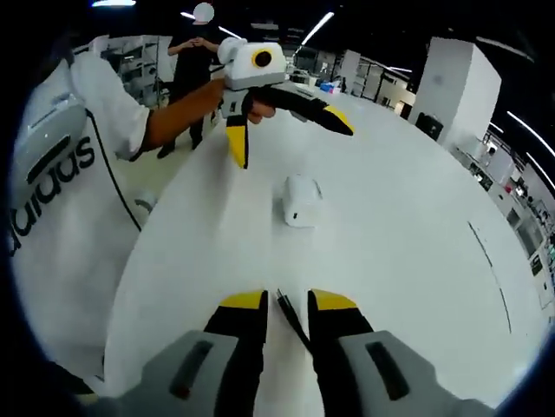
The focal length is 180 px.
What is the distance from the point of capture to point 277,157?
29.4cm

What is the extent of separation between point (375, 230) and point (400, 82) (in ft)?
22.705

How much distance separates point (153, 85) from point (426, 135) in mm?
4548

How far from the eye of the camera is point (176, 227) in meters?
0.170

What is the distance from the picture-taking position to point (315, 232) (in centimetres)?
19.3

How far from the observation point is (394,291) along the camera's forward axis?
0.492 feet

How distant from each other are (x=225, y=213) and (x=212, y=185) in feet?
0.181

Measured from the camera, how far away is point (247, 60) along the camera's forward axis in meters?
0.160

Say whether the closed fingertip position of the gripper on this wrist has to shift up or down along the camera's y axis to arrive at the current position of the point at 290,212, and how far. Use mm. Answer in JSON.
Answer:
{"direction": "up", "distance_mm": 55}

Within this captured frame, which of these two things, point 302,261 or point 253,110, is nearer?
point 302,261

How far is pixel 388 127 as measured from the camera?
67.5 centimetres

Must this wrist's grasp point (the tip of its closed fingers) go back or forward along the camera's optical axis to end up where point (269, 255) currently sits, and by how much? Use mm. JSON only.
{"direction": "forward", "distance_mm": 38}

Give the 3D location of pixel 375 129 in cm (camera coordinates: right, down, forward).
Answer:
(33.0, -30.9, 57.7)

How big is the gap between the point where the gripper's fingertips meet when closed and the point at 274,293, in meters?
0.028

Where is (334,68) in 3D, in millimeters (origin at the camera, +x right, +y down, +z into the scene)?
(1700, -5205, 4976)

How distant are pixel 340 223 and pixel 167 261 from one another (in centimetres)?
18.9

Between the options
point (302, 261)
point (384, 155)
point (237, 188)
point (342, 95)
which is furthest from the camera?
point (342, 95)

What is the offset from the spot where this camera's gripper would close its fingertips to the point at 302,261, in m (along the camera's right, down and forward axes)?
(0.003, -0.010, 0.039)

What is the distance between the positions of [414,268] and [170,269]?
26.0cm

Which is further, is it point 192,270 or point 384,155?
point 384,155

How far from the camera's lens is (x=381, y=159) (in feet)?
1.214

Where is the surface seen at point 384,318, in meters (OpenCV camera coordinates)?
(0.088, 0.097, 0.129)

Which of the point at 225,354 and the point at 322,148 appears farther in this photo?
the point at 322,148

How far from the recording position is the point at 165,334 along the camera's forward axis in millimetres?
95

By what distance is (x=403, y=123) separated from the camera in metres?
0.957

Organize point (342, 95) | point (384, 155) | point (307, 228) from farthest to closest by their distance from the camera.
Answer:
point (342, 95) > point (384, 155) > point (307, 228)

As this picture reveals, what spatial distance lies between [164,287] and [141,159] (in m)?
2.114
